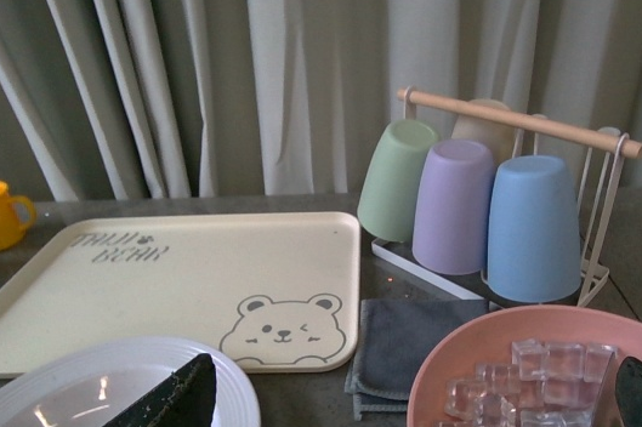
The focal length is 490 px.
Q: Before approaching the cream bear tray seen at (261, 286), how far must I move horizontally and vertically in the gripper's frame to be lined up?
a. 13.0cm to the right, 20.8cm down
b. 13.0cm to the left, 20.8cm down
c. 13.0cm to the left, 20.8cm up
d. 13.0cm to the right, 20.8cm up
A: b. 13.0cm to the left, 20.8cm down
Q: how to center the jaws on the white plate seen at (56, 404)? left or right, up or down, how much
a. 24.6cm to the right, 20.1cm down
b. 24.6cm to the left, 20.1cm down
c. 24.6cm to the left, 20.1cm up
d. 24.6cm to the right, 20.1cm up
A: b. 24.6cm to the left, 20.1cm down
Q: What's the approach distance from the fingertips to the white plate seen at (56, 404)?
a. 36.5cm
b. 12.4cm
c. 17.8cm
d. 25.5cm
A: c. 17.8cm
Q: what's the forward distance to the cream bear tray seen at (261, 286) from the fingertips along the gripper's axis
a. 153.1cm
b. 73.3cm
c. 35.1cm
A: c. 35.1cm
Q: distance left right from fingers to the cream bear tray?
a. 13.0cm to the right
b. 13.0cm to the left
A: b. 13.0cm to the left
